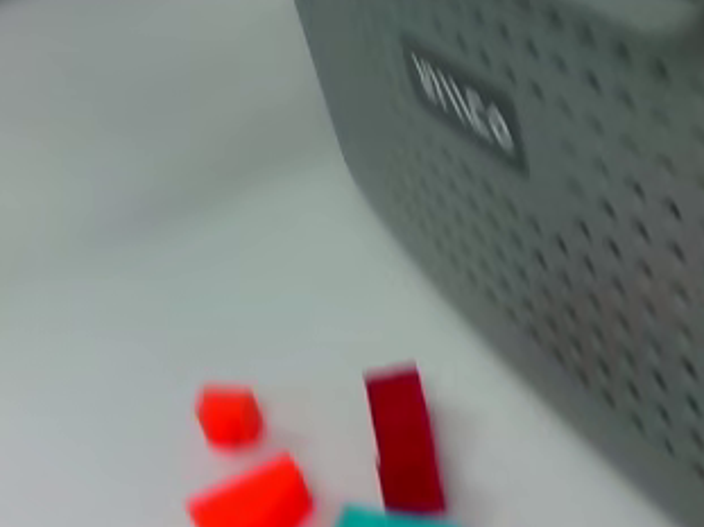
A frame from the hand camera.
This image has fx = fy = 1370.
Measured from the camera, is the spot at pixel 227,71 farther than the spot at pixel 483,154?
Yes.
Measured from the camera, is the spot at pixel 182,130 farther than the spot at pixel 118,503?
Yes.
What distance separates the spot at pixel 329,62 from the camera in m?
~0.419 m.
